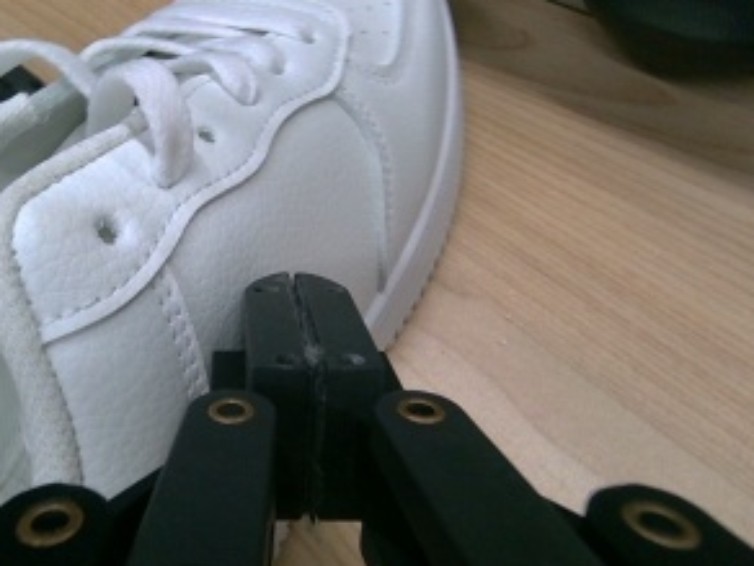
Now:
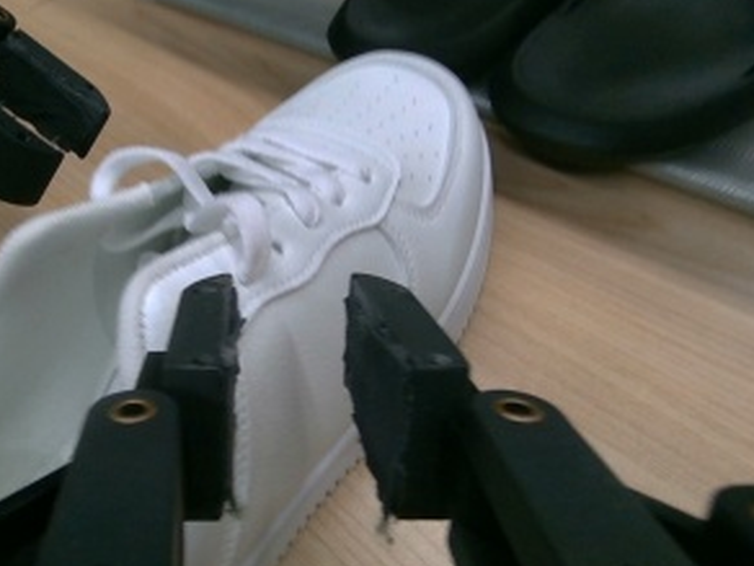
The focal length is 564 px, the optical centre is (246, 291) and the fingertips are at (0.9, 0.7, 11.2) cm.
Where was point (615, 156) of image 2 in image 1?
[749, 53]
